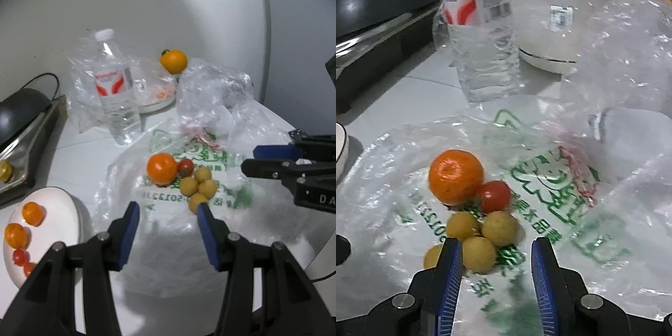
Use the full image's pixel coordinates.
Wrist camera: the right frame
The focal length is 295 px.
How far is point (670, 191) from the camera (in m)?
0.185
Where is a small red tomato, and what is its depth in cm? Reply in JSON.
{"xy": [495, 196], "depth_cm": 21.8}
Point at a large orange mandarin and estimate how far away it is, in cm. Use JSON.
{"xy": [455, 175], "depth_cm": 22.1}
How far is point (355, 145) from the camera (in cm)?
34.1
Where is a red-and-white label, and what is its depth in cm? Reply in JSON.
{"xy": [459, 4], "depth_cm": 24.6}
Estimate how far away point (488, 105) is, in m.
0.261
